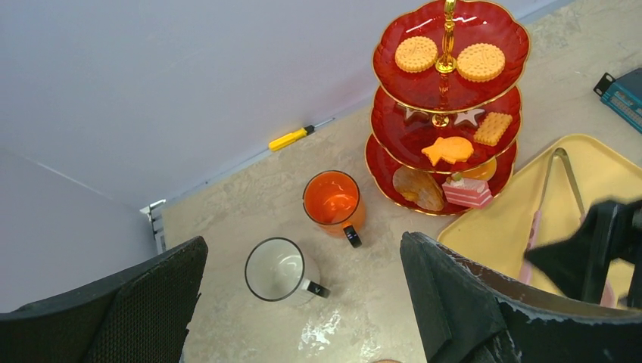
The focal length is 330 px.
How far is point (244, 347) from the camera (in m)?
0.510
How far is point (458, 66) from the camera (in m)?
0.350
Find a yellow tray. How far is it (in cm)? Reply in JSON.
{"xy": [487, 234], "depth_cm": 48.8}
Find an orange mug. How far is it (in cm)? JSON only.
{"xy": [333, 204], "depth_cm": 55.7}
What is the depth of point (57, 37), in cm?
39.0
